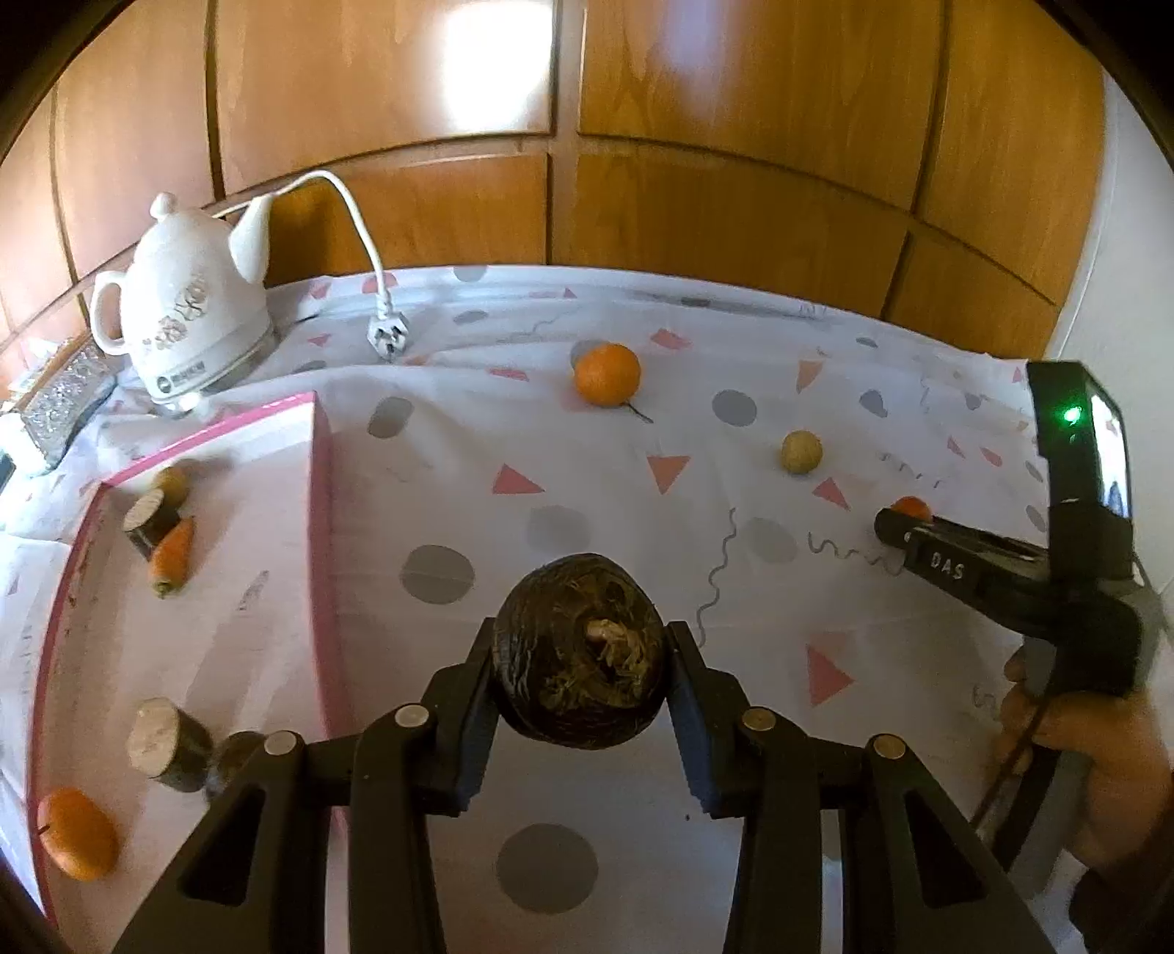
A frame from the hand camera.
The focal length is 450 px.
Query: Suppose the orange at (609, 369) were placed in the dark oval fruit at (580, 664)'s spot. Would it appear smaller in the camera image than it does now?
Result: no
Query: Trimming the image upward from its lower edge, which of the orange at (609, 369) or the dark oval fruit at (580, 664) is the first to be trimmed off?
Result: the dark oval fruit
